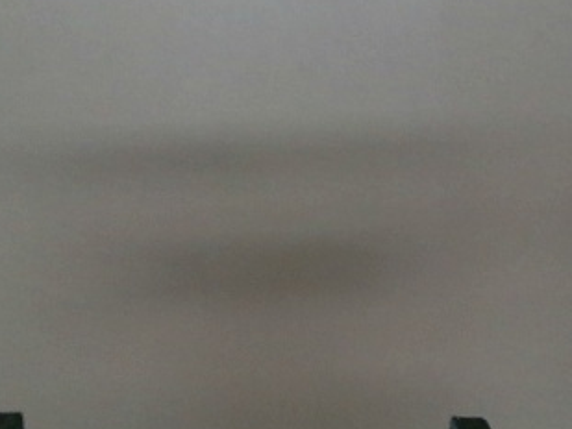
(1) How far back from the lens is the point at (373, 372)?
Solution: about 23.5 inches
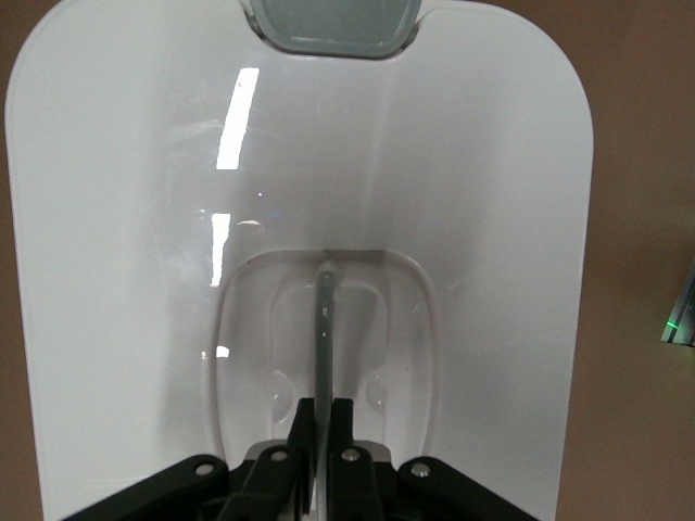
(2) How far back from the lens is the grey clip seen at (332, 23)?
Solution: about 7.2 inches
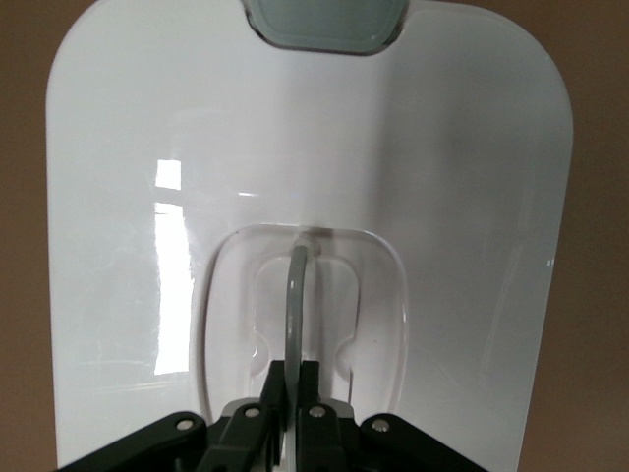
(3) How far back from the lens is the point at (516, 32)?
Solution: about 8.3 inches
